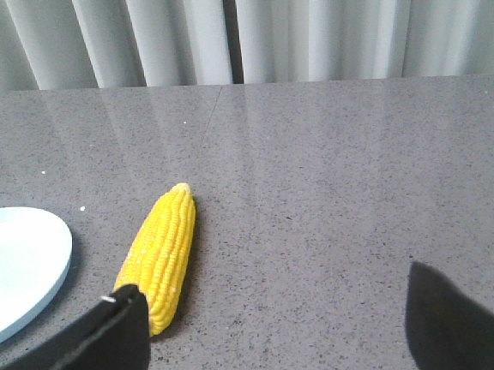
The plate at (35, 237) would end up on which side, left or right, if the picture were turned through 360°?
Left

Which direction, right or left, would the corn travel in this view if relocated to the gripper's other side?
Right

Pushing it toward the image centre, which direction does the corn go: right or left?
Right

